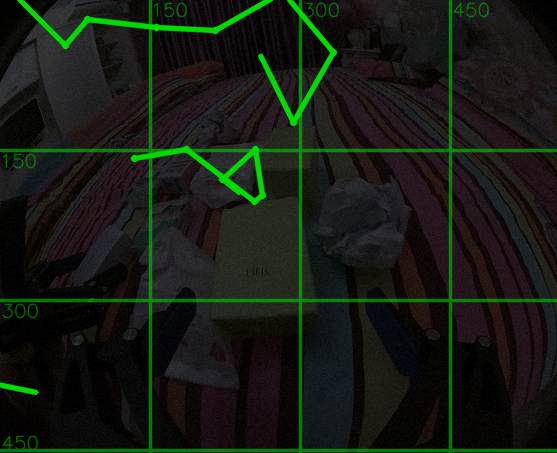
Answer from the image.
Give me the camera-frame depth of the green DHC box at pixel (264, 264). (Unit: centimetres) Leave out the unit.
11.4

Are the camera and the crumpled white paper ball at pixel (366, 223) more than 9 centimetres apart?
Yes

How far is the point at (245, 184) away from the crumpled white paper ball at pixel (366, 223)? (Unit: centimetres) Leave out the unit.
12.2

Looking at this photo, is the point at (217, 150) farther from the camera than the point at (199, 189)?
Yes

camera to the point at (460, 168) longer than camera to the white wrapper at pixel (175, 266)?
Yes

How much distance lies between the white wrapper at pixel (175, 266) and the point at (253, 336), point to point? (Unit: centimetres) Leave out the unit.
6.8

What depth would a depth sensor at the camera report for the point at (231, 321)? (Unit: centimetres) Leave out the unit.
9.8

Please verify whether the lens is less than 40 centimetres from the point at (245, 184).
Yes

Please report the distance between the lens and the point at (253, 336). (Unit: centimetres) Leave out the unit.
12.0

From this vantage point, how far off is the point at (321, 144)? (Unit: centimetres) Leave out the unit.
28.8

